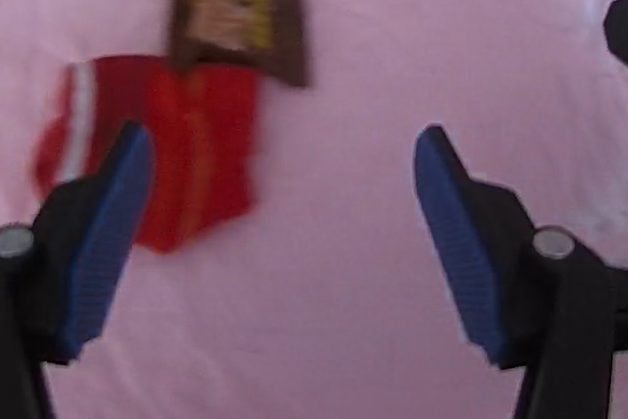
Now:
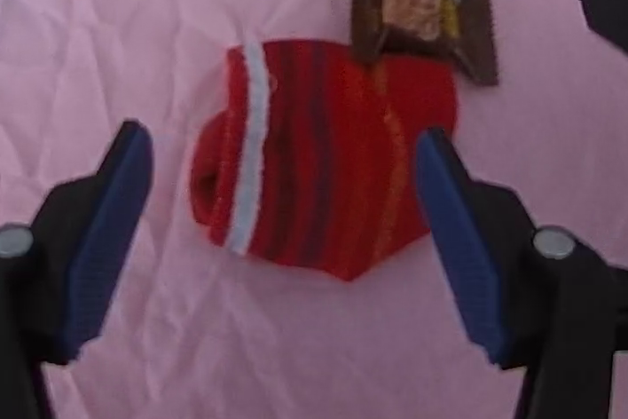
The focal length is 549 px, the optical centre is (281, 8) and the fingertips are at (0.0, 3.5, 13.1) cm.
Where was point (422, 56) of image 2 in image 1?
[234, 64]
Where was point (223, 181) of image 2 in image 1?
[50, 168]
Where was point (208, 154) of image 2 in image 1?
[43, 148]
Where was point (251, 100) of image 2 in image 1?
[77, 105]
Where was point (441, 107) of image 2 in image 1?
[241, 107]
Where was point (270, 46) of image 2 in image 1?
[98, 61]
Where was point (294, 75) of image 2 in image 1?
[113, 83]
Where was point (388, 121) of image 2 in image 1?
[190, 119]
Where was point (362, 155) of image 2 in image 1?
[166, 148]
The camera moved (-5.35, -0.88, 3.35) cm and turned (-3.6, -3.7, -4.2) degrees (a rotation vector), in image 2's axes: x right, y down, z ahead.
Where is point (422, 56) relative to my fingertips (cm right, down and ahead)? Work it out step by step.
Same point in image 1: (234, 64)
Lens distortion: small
Corrected for the turn = (234, 64) rotated by (3.6, 3.7, 4.2) degrees = (267, 27)
Disparity in x = 267 − 422 = -155 px
Pixels from centre = 267 − 281 = -14 px
Depth = (focal length × move right − pixels from centre × move ahead) / disparity = (549 × (-5.35) − (-14) × 3.35) / (-155) = (-2937.15 − (-46.9)) / (-155) = -2890.25 / (-155) = 18.6 cm
Right of the camera = (x − centre x) × depth / focal length = (422 − 281) × 18.6 / 549 = 4.8 cm
Down from the camera = (y − centre y) × depth / focal length = (56 − 8) × 18.6 / 549 = 1.6 cm
Offset = (right, down, depth) − fingertips = (4.8, 1.6, 18.6) − (0.0, 3.5, 13.1) = (4.8, -1.9, 5.5) cm
Would the fingertips close on that exact spot? no
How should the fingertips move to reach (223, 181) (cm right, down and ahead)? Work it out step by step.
Same point in image 1: (50, 168)
Lens distortion: too large to triangulate
Estimated depth ≈ 14.0 cm
Right of the camera ≈ -1.6 cm
Down from the camera ≈ 4.6 cm
Offset = (right, down, depth) − fingertips = (-1.6, 4.6, 14.0) − (0.0, 3.5, 13.1) = (-1.6, 1.1, 0.9) cm
Would the fingertips close on that exact spot? maybe
